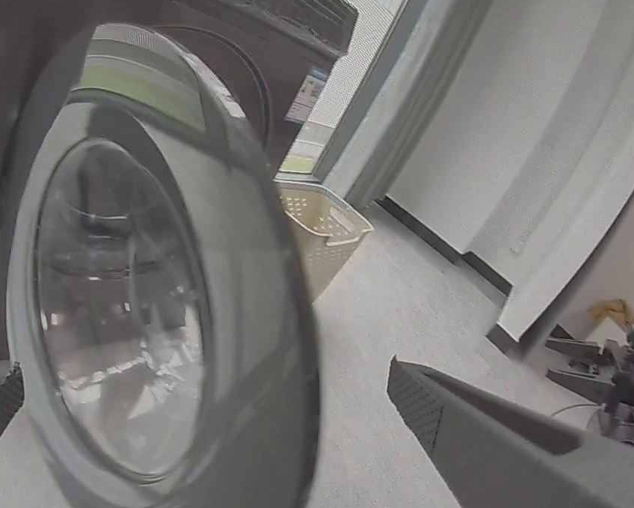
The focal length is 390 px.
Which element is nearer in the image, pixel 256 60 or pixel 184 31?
pixel 184 31

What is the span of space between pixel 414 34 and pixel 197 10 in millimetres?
1945

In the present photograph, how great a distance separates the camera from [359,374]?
1240mm

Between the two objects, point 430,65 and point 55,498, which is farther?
point 430,65

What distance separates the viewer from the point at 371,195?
269.2cm

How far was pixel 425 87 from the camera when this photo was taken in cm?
222.5

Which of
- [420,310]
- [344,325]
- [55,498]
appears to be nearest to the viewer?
[55,498]

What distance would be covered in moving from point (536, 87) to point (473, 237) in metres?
1.04

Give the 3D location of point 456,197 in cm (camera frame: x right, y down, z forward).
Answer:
(96.1, -35.3, 268.7)

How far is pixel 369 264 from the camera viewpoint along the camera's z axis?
6.459ft

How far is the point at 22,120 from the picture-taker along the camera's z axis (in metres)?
0.31

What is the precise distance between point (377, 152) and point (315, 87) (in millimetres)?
1698

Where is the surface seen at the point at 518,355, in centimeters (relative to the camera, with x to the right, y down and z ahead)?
(109.5, 55.9, 210.0)

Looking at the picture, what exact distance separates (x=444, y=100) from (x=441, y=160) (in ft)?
1.33

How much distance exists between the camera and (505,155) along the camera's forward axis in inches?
97.44

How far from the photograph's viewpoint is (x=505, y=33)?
2.27 m

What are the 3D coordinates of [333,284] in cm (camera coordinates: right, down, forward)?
(6.9, 12.3, 160.6)

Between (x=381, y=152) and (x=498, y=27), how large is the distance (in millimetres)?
1184

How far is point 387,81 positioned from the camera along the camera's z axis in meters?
2.10

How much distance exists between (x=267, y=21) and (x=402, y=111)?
1.88m

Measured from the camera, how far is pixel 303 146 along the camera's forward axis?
2231 millimetres

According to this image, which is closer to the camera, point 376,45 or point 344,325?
point 344,325

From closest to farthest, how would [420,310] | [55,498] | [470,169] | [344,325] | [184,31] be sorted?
[184,31] < [55,498] < [344,325] < [420,310] < [470,169]
